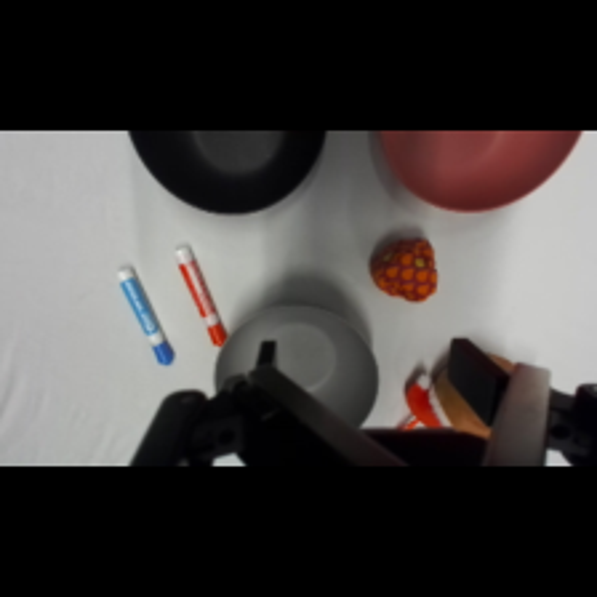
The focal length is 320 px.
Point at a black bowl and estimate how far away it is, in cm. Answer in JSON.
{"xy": [227, 190], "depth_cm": 33.2}
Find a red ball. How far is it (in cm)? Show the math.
Location: (403, 267)
Edges: (371, 269), (435, 269)
Apparent size = 435 - 371 = 64 px
Real size: about 6.0 cm
Depth = focal length * real size / apparent size = 320 * 6.0 / 64 = 30.0 cm
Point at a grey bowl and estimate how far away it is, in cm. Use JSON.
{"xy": [307, 358], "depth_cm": 39.2}
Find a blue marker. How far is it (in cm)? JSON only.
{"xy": [145, 315], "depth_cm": 37.2}
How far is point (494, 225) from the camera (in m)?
0.350
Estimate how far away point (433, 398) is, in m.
0.364
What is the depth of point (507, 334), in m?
0.383
